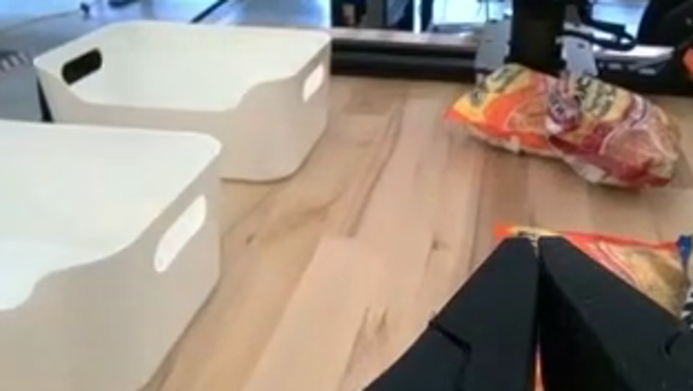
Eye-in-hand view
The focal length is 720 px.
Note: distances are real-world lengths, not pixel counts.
Prompt: How far is the point at (x=589, y=376) away from the point at (x=585, y=72)?
Response: 702 mm

Prompt: Which of these is closer to the viewer: the point at (x=118, y=365) or the point at (x=658, y=172)?
Response: the point at (x=118, y=365)

Prompt: How much is the distance from the point at (x=658, y=172) to the point at (x=232, y=45)?
Response: 371 mm

Prompt: Need the camera-distance difference: the point at (x=585, y=72) minus the point at (x=589, y=376).
Response: 648 mm

Prompt: Depth check: which is nearer the camera, the point at (x=549, y=316) or the point at (x=683, y=216)?
Response: the point at (x=549, y=316)

